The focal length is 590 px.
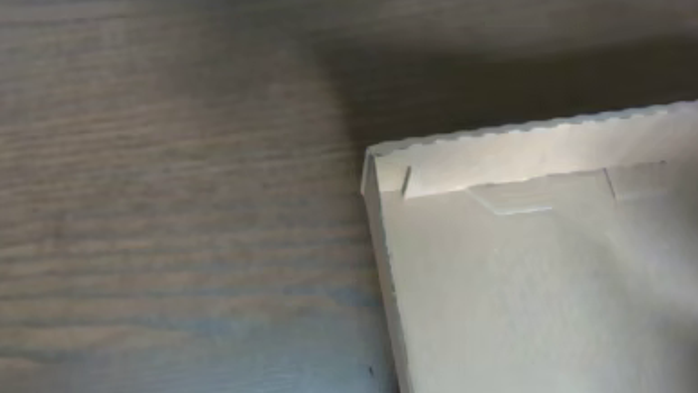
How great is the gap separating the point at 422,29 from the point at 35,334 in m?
0.28

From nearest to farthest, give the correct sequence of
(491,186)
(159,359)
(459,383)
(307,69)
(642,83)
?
(459,383), (491,186), (159,359), (307,69), (642,83)

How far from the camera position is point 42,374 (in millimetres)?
302

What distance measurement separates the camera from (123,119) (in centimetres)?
32.8

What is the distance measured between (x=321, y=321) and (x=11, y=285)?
0.582 feet

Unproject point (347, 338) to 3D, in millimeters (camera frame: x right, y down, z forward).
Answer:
(-2, 79, 326)

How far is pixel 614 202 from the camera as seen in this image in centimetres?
29.4

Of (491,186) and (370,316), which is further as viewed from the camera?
(370,316)

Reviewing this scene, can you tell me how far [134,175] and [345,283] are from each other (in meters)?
0.14

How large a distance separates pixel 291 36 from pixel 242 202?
10.2 cm

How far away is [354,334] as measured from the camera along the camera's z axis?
327 mm

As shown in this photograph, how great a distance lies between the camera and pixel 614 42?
0.37m

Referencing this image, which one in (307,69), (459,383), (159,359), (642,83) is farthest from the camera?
(642,83)

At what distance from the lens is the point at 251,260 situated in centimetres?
32.6

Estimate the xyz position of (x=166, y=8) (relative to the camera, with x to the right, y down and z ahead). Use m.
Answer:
(-0.108, -0.112, 0.341)

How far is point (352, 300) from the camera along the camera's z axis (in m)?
0.33

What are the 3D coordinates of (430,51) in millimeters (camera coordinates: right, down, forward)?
(46, -84, 356)

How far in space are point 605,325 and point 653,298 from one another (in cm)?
2.6

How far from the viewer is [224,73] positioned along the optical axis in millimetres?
340

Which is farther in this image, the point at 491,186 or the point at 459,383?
the point at 491,186

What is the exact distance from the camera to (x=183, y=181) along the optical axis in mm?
328

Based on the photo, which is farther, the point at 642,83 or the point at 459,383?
the point at 642,83

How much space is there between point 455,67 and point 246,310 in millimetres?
185
